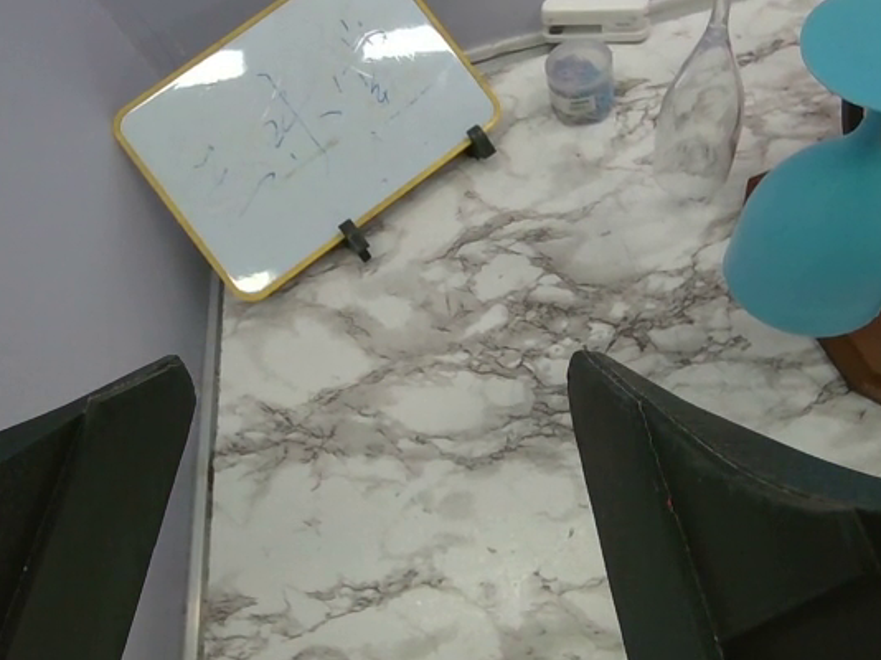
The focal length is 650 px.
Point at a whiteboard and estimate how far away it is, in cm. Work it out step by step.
Pixel: (340, 96)
Opposite edges: (177, 216), (436, 23)
Size in the image = √((436 − 177)² + (216 − 23)²) = 323 px
True size ≈ 29.5 cm
Distance = focal length × true size ÷ size in the image = 650 × 29.5 ÷ 323 = 59.4 cm
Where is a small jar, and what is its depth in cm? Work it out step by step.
Pixel: (578, 66)
Opposite edges: (575, 39), (586, 123)
Size in the image = √((586 − 575)² + (123 − 39)²) = 85 px
True size ≈ 7.6 cm
Distance = focal length × true size ÷ size in the image = 650 × 7.6 ÷ 85 = 58.1 cm
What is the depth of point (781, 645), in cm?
7.0
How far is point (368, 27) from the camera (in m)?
0.59
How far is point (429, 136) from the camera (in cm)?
59.1
